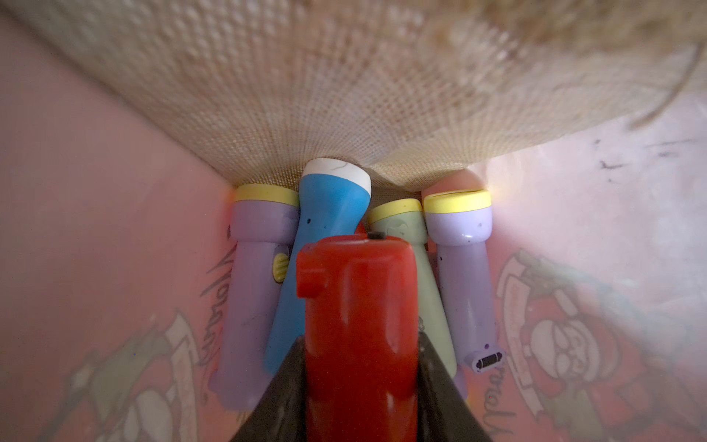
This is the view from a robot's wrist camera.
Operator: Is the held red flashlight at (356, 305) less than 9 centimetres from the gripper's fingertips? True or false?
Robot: True.
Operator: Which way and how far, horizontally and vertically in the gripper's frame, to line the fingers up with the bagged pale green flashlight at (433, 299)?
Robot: Right 5.4 centimetres, down 4.1 centimetres.
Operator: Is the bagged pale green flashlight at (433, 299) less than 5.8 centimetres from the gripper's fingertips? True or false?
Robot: False.
